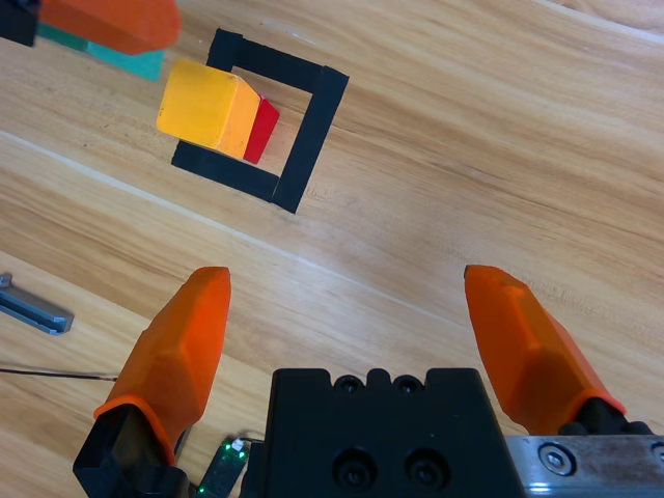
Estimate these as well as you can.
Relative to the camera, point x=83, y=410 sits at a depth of 33 centimeters.
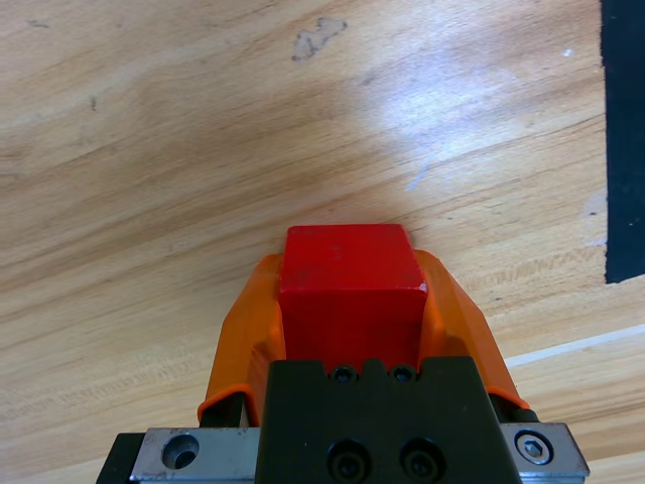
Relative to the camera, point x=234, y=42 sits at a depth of 11 centimeters.
